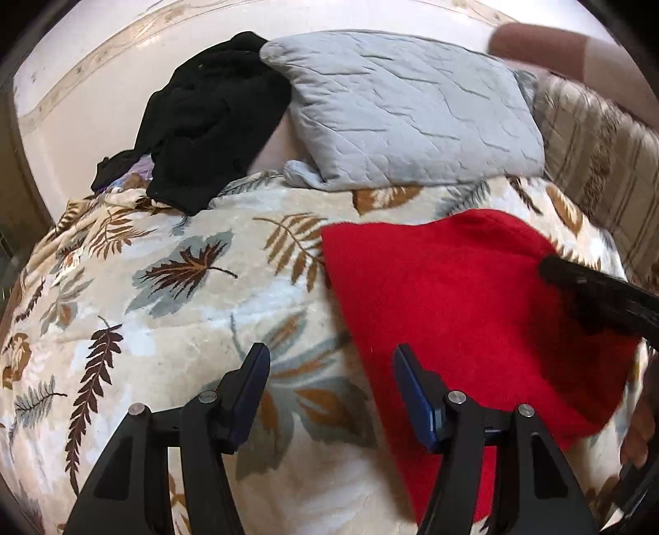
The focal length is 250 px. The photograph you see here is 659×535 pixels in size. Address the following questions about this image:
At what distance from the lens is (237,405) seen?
0.073 m

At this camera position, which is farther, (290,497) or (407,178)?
(407,178)

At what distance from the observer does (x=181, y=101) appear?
37.0 cm

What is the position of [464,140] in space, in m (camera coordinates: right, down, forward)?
(0.232, -0.244, 0.336)

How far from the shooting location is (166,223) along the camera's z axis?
0.364 metres

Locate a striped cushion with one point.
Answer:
(597, 165)

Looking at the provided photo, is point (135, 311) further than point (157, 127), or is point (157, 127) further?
point (157, 127)

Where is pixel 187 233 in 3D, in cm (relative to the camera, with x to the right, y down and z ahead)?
(-20.9, -7.3, 33.0)

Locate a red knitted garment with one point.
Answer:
(461,305)

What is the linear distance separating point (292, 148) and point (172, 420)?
0.475m

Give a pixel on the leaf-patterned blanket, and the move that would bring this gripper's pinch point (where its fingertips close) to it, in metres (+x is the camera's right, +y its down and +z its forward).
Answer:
(173,296), offset (-0.175, -0.019, 0.117)

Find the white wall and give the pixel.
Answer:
(82, 103)

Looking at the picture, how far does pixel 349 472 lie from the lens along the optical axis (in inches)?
5.52

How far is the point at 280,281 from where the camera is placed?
0.864ft

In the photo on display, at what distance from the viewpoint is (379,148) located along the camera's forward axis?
1.054 ft

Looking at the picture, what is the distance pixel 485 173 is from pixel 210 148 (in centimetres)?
50.4

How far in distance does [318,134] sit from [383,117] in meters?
0.102

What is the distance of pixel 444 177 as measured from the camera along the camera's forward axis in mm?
363

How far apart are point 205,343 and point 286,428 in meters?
0.108

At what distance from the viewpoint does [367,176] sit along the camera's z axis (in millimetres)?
340

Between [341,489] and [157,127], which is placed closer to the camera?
[341,489]

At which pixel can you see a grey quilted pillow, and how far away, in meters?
(404,103), 0.319 meters
